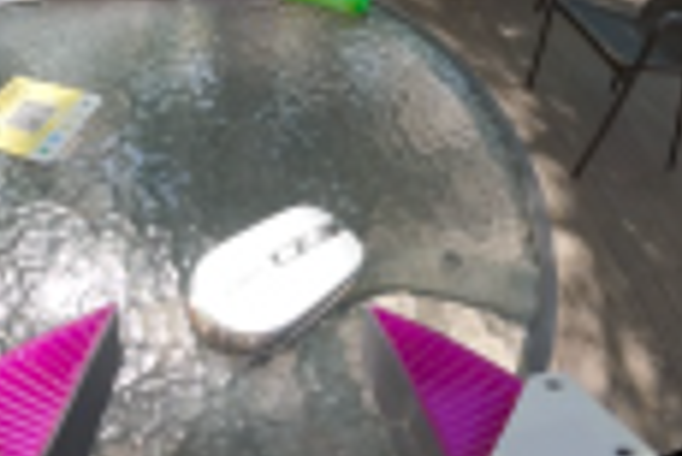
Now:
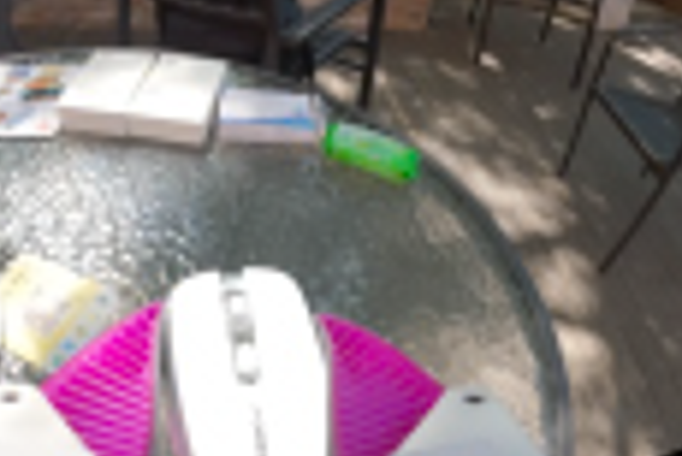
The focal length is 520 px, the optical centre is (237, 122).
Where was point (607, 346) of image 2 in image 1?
[586, 246]
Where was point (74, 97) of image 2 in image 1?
out of view
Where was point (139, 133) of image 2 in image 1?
out of view
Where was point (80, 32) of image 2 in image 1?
out of view
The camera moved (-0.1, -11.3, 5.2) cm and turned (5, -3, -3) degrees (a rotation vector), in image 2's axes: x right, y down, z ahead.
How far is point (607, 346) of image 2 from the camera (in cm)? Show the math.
Same point in image 1: (586, 246)
Lens distortion: too large to triangulate
Depth ~ 99.7 cm
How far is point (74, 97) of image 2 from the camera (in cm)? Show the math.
Same point in image 1: out of view, so can't triangulate
Depth ~ 51.4 cm
